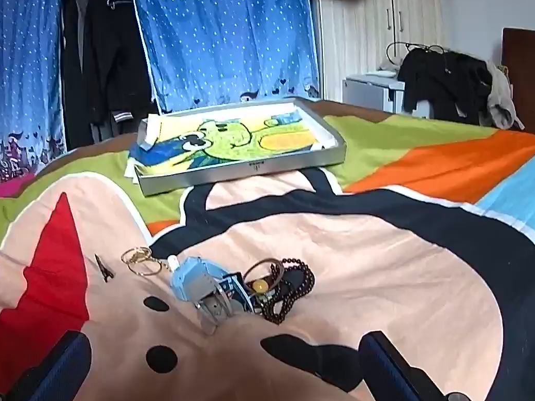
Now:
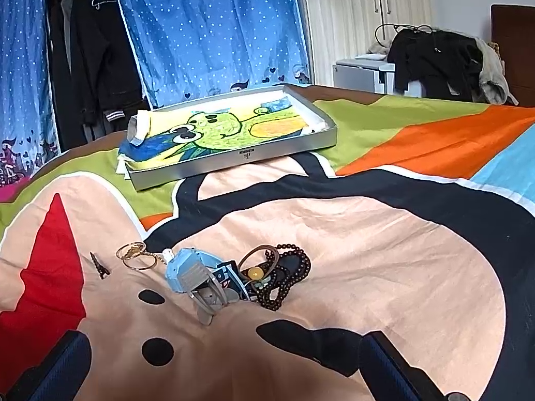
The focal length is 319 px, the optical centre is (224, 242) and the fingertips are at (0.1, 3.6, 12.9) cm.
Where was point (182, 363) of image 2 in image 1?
[185, 371]
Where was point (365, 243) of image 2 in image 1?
[368, 262]
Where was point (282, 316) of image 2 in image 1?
[285, 330]
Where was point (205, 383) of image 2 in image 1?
[207, 393]
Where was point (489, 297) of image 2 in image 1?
[487, 321]
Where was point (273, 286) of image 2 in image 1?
[277, 299]
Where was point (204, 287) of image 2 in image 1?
[209, 297]
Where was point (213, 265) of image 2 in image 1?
[219, 276]
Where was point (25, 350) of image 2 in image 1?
[25, 349]
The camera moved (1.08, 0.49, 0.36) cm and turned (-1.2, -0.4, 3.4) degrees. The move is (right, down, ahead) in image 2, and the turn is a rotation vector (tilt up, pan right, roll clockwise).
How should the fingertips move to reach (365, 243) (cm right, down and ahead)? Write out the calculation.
Same point in image 1: (368, 262)
Lens distortion: too large to triangulate
Depth: about 34.2 cm
Right of the camera: about 16.1 cm
Down from the camera: about 0.1 cm
Offset = (right, down, depth) - fingertips = (16.1, 0.1, 34.2) - (0.1, 3.6, 12.9) = (16.0, -3.5, 21.3) cm
Between the fingers? no
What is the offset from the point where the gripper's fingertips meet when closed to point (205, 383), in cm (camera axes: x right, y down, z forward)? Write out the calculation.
Same point in image 1: (207, 393)
Lens distortion: too large to triangulate
Depth: about 22.5 cm
Right of the camera: about -1.5 cm
Down from the camera: about 10.7 cm
Offset = (right, down, depth) - fingertips = (-1.5, 10.7, 22.5) - (0.1, 3.6, 12.9) = (-1.6, 7.1, 9.6) cm
Between the fingers? no
